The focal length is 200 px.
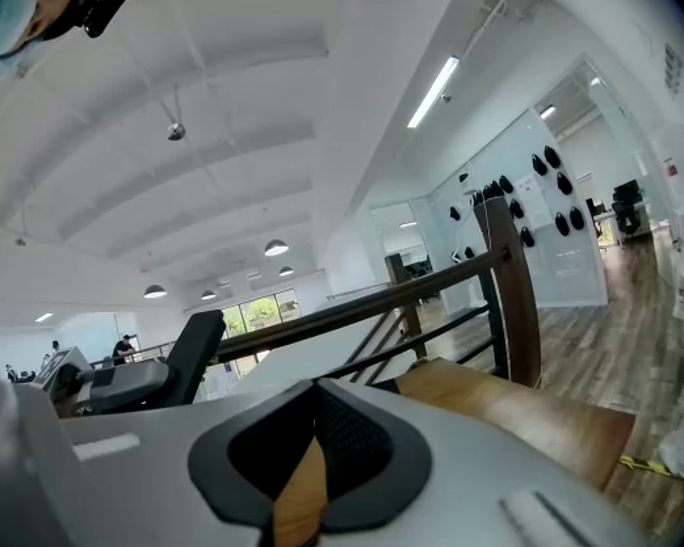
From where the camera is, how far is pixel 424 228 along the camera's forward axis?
4020mm

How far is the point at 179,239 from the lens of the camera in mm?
4094

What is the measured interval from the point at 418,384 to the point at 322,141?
3623 mm

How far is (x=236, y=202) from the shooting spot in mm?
4045

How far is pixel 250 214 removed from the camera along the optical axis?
459.9 cm

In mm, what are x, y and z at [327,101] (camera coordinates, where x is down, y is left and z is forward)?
(-2441, 141, 2346)

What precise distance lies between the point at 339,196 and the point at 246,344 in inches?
117.38

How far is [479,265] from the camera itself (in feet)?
2.897

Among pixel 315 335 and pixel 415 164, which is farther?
pixel 415 164

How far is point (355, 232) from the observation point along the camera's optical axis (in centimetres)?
385.5

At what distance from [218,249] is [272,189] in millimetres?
2491

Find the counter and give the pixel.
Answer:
(293,496)

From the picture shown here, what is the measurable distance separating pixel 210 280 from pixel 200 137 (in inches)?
200.28

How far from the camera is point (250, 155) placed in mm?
3070

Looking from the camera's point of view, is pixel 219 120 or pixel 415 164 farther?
pixel 415 164

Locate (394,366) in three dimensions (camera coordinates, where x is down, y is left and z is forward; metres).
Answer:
(1.078, -0.630, 2.176)

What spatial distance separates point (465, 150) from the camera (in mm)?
2783

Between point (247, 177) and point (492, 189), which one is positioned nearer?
point (492, 189)
